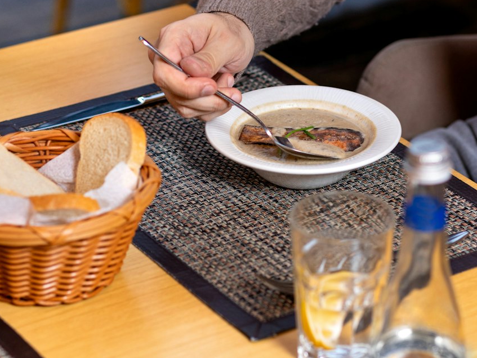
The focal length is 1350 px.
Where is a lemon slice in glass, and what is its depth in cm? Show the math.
Pixel: (326, 309)
Edge pixels: (315, 345), (340, 270)
Apparent size = √((340 − 315)² + (345 − 270)²) = 79 px
Actual size ≈ 6.5 cm
Depth = focal length × actual size ÷ apparent size = 1350 × 6.5 ÷ 79 = 111.1 cm
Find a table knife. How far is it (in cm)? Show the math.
Pixel: (102, 109)
Edge pixels: (32, 129), (164, 94)
Apparent size = √((164 − 32)² + (129 − 94)²) = 137 px
Actual size ≈ 15.8 cm
Depth = focal length × actual size ÷ apparent size = 1350 × 15.8 ÷ 137 = 155.7 cm
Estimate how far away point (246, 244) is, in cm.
129.9
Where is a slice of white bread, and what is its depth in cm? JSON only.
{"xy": [0, 169], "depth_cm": 125.3}
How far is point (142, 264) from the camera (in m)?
1.277
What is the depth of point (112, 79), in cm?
168.5
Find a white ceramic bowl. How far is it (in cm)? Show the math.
Pixel: (306, 100)
Edge pixels: (206, 136), (399, 131)
Apparent size = √((399 − 206)² + (136 − 131)²) = 193 px
Actual size ≈ 20.4 cm
Depth = focal length × actual size ÷ apparent size = 1350 × 20.4 ÷ 193 = 142.7 cm
